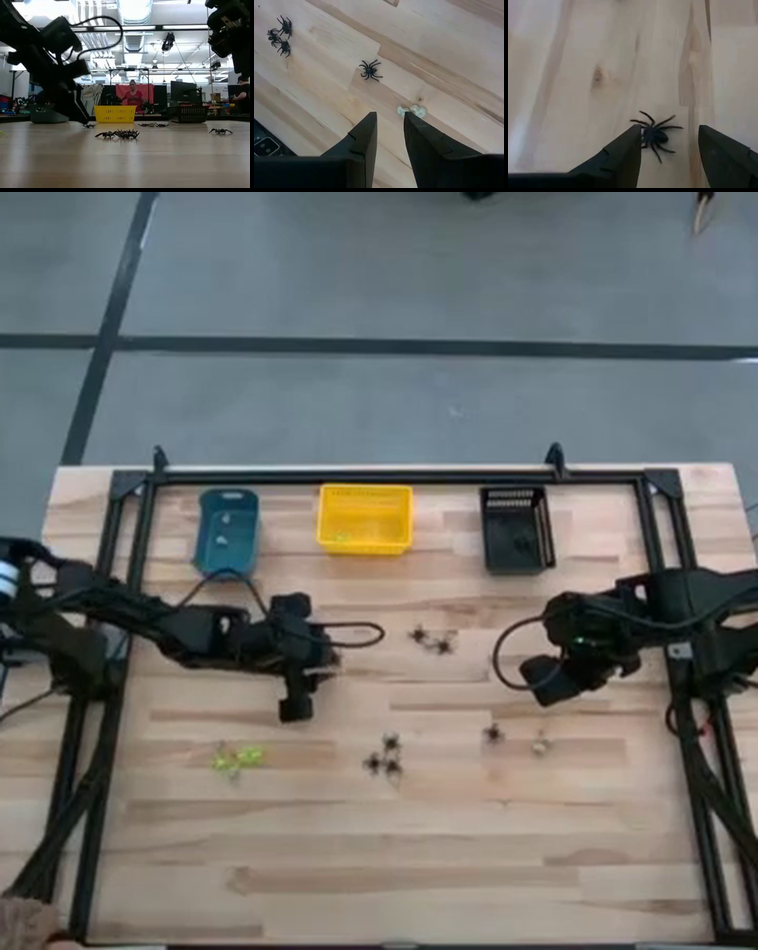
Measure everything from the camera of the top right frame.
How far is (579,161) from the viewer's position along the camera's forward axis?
128 millimetres

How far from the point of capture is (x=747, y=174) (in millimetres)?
56

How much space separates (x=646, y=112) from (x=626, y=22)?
0.08 meters

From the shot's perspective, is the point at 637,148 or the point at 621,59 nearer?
the point at 637,148

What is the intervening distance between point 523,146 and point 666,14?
0.15 meters

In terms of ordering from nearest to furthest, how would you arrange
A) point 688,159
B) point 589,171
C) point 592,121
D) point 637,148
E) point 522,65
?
point 589,171 → point 637,148 → point 688,159 → point 592,121 → point 522,65

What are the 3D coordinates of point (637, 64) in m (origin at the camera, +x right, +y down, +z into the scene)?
(0.004, -0.022, 0.144)

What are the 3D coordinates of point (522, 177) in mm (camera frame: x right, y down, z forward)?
(-20, 15, 36)

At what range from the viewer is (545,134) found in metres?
0.14

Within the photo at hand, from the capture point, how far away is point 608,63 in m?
0.15

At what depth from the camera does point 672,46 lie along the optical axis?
143 mm

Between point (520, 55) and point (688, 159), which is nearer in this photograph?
point (688, 159)

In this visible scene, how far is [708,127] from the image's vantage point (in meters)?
0.10

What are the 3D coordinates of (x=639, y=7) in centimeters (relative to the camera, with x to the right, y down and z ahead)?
(0.6, -7.3, 16.5)

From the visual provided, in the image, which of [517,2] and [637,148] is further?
[517,2]

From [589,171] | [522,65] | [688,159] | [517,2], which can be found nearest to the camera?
[589,171]

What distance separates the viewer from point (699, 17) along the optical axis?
0.481ft

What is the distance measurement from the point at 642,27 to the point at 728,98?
8.6 centimetres

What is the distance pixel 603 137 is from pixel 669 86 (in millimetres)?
56

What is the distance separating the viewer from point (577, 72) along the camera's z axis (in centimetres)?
15.5

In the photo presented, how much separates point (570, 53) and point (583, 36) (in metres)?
0.02

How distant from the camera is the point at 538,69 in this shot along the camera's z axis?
165 mm

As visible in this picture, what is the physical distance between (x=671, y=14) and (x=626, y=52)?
1.88 inches
